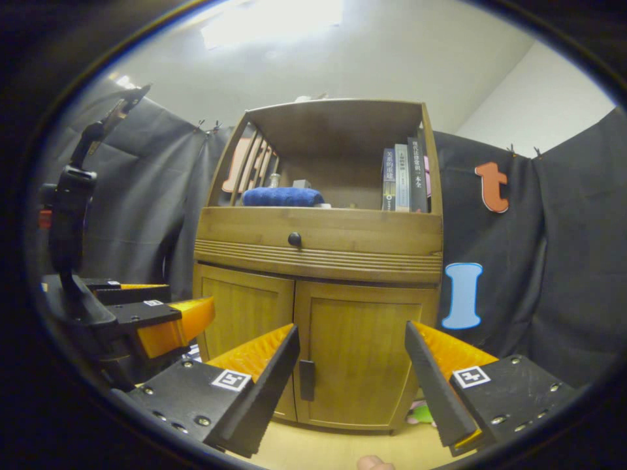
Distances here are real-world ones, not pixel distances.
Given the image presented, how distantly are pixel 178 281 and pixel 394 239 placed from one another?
87.4cm

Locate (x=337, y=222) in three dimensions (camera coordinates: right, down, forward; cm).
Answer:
(4.4, -2.5, 38.0)

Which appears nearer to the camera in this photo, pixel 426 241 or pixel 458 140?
pixel 426 241

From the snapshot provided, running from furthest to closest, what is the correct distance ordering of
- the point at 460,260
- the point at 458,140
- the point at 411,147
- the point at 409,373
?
the point at 458,140, the point at 460,260, the point at 411,147, the point at 409,373

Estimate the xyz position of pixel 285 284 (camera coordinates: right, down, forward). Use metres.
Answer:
(-0.053, 0.102, 0.376)

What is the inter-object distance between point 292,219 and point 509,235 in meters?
0.908

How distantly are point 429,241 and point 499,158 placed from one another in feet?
3.142

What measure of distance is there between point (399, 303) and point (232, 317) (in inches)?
13.23

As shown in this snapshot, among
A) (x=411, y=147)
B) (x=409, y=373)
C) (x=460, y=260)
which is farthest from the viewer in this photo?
(x=460, y=260)

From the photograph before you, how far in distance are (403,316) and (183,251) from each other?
0.900 metres

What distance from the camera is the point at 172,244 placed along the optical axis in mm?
786

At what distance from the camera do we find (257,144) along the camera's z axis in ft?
2.455

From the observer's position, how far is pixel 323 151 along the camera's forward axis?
31.70 inches

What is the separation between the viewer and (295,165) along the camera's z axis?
2.815ft

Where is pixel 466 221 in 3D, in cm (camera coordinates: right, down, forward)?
(62.0, -6.8, 69.4)

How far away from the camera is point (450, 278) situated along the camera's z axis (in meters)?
0.665

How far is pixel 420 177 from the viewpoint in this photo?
1.554ft

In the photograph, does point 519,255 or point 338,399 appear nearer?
point 338,399

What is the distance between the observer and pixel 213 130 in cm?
96.8

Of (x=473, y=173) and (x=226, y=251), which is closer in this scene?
(x=226, y=251)

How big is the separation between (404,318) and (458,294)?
518 mm

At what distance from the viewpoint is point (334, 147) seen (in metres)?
0.769

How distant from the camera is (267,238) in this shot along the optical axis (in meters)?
0.402
